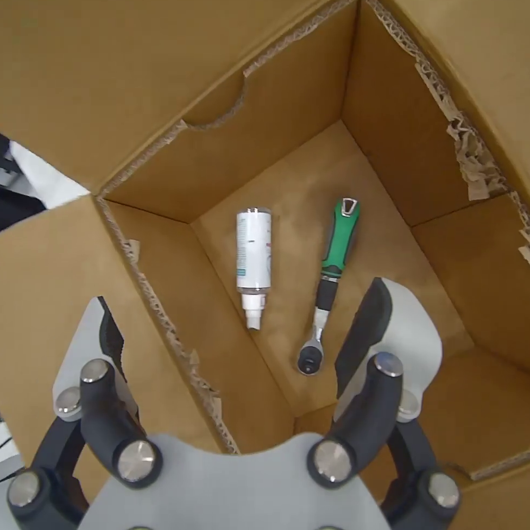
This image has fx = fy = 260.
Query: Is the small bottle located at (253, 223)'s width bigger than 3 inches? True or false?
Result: false
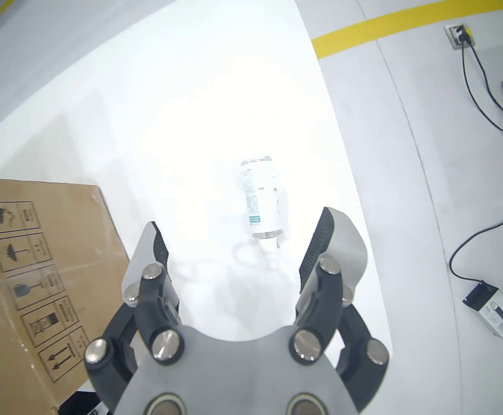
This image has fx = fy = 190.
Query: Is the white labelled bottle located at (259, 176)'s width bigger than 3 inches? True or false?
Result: false
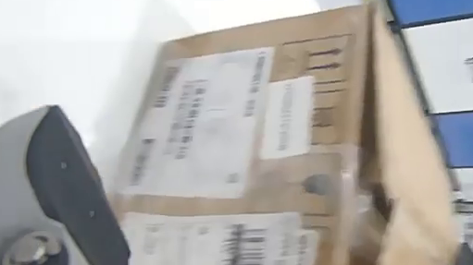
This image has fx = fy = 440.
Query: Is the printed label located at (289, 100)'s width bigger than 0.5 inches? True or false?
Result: true
